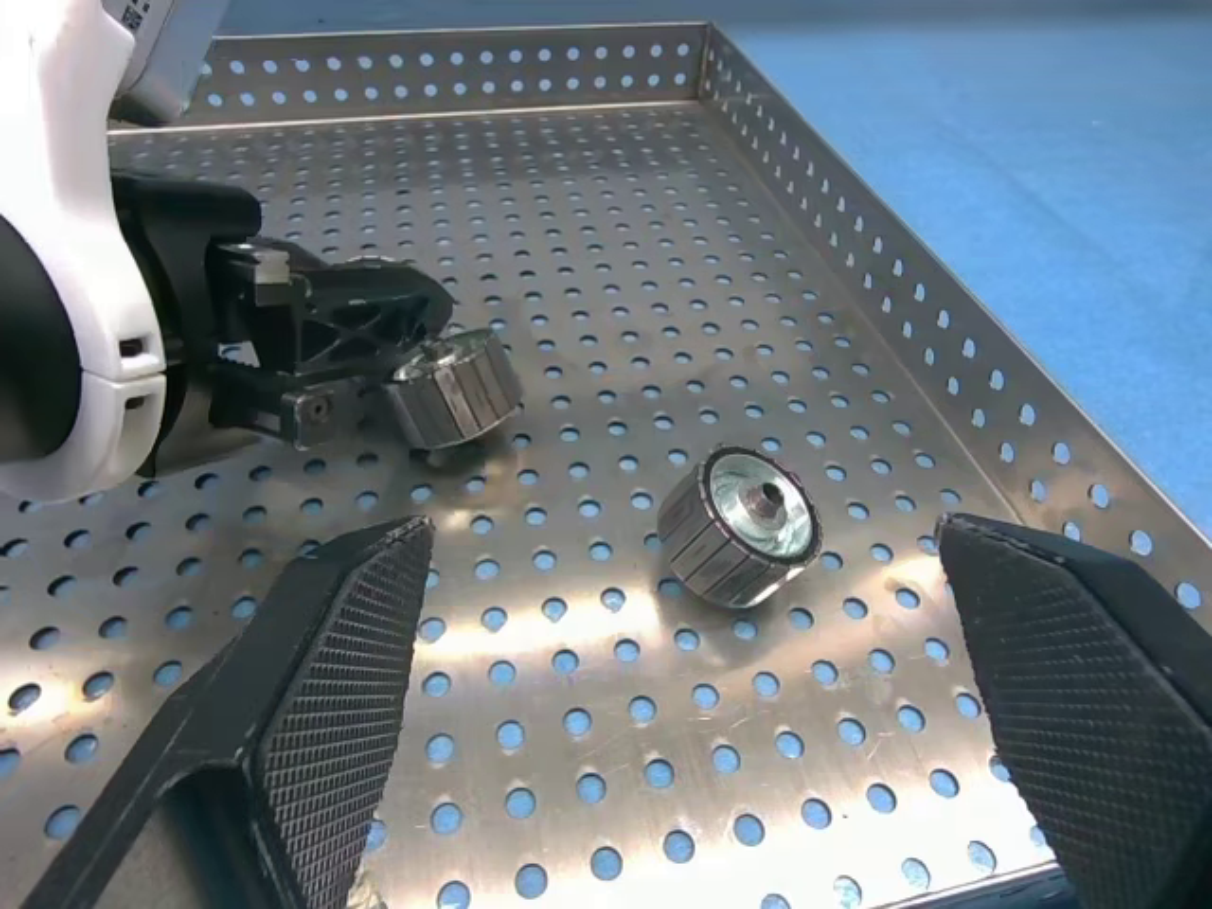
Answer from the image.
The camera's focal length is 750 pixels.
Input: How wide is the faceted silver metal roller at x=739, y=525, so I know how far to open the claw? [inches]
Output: 1.7 in.
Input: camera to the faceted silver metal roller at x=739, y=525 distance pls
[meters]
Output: 0.197 m.
